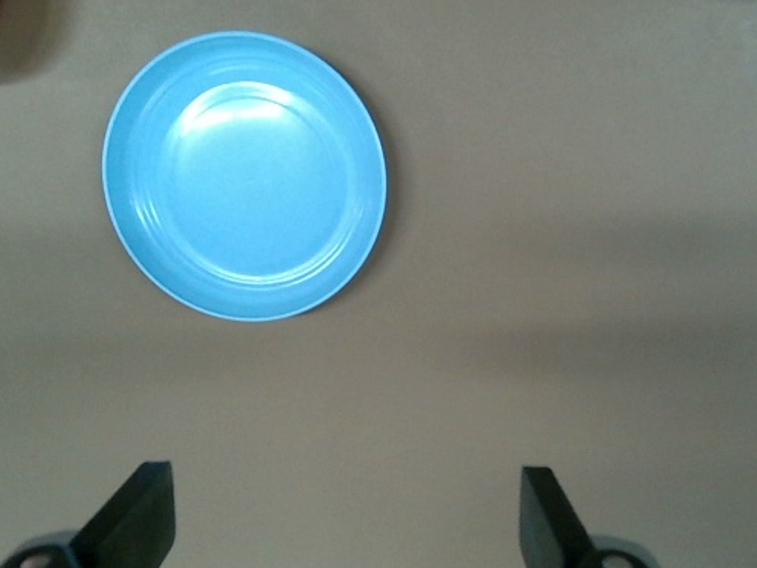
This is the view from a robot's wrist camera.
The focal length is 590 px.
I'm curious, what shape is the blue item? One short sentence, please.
The blue item is round.

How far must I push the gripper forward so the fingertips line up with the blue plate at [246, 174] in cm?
About 27.7 cm

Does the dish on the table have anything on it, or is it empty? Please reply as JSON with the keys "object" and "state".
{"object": "dish", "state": "empty"}

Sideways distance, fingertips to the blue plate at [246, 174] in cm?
9.1 cm to the left

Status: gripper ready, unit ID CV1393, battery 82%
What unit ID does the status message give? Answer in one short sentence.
The unit ID is CV1393.

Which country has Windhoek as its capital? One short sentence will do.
Windhoek is the capital of Namibia.

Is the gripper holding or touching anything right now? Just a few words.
Nothing at all

